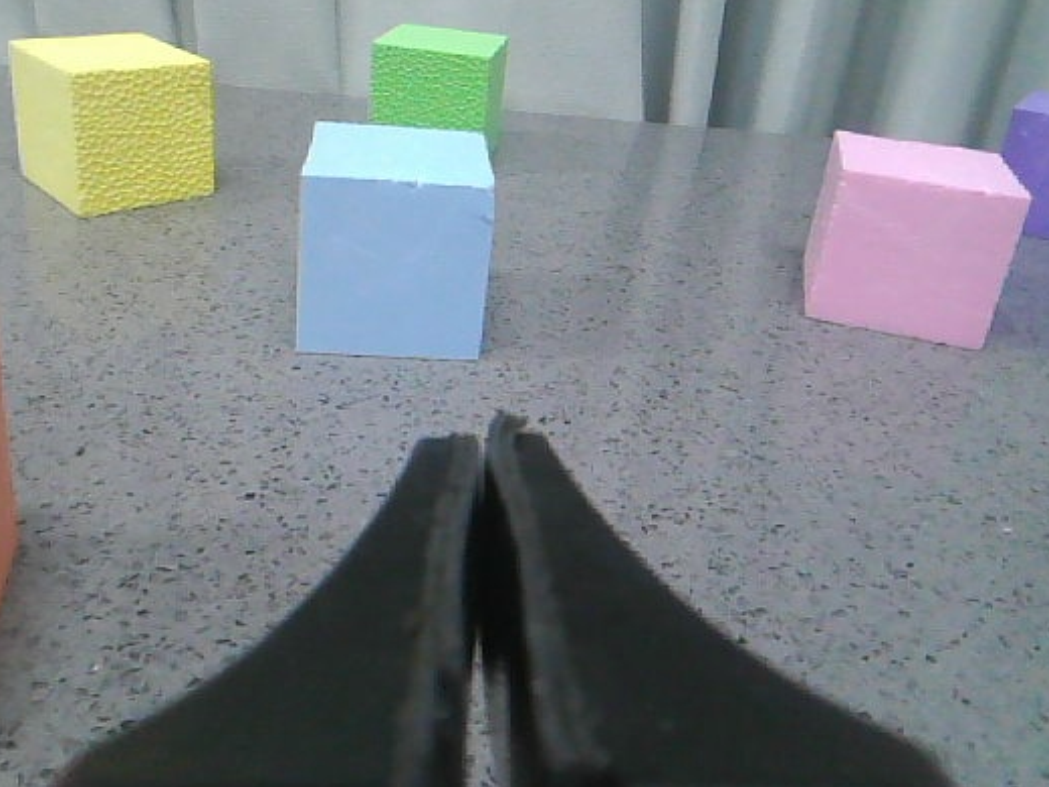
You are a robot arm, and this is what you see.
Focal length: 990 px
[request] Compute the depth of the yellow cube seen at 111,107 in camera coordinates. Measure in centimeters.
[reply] 39.6 centimeters from the camera.
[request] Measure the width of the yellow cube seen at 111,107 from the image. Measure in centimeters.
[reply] It's about 8.2 centimeters across.
